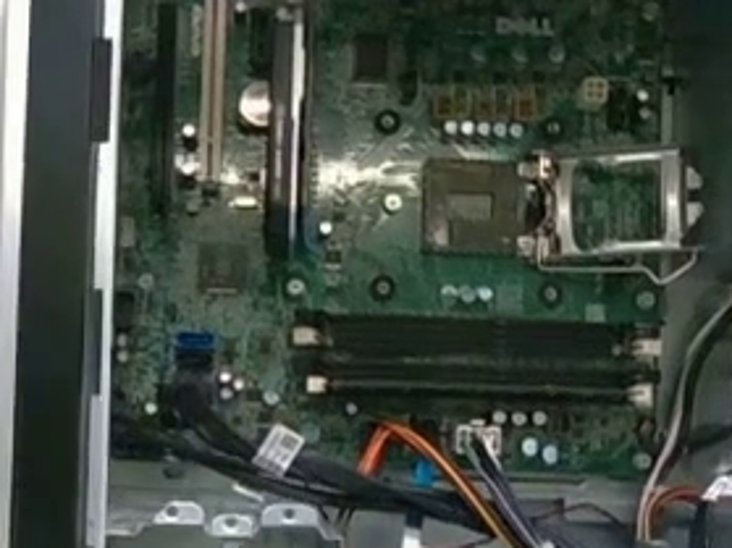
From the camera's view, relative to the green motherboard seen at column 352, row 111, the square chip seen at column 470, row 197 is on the right.
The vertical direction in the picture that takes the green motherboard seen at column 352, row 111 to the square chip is down.
